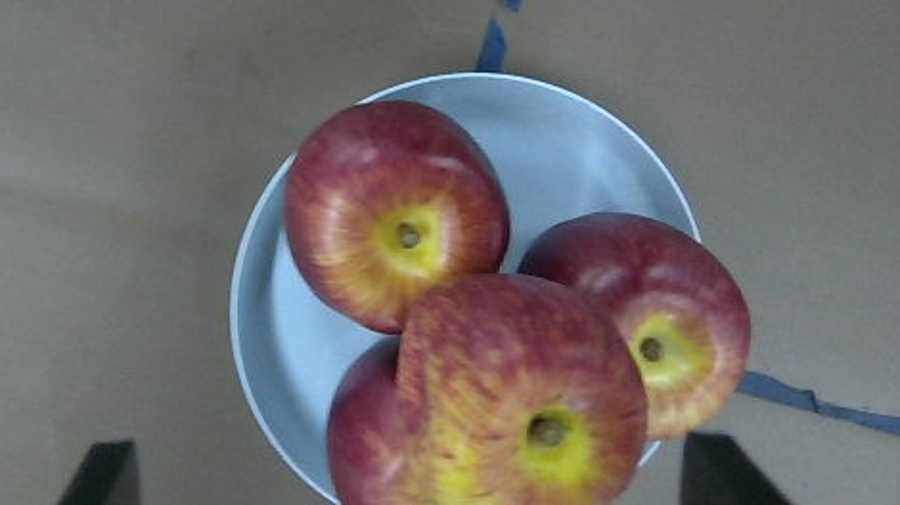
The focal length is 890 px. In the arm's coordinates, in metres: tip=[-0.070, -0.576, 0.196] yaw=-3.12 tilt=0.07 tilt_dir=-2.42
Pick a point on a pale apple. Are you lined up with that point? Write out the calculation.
Pale apple: pixel (519, 381)
Spot straight below the gripper: (359, 303)
Error right in the image ~ 0.036 m
Error up in the image ~ -0.007 m
Image right, in the arm's axes = (cos(yaw), sin(yaw)) = (cos(-3.12), sin(-3.12)) = (-1.000, -0.022)
Image up, in the arm's axes = (-sin(yaw), cos(yaw)) = (0.022, -1.000)
Move = error right * image right + error up * image up = 0.036 * (-1.000, -0.022) + (-0.007) * (0.022, -1.000) = (-0.036, 0.006) m
Goal = tip + move = (-0.070, -0.576) + (-0.036, 0.006) = (-0.106, -0.570) m
Length of the move = sqrt((-0.036)**2 + 0.006**2) = 0.036 m
Lined up (within 0.02 m)? 0.036 >= 0.02, so no
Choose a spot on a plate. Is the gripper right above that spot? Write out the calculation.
Plate: pixel (567, 157)
Spot straight below the gripper: (359, 303)
Error right in the image ~ 0.086 m
Error up in the image ~ 0.040 m
Image right, in the arm's axes = (cos(yaw), sin(yaw)) = (cos(-3.12), sin(-3.12)) = (-1.000, -0.022)
Image up, in the arm's axes = (-sin(yaw), cos(yaw)) = (0.022, -1.000)
Move = error right * image right + error up * image up = 0.086 * (-1.000, -0.022) + 0.040 * (0.022, -1.000) = (-0.085, -0.042) m
Goal = tip + move = (-0.070, -0.576) + (-0.085, -0.042) = (-0.155, -0.618) m
Length of the move = sqrt((-0.085)**2 + (-0.042)**2) = 0.095 m
Lined up (within 0.02 m)? 0.095 >= 0.02, so no
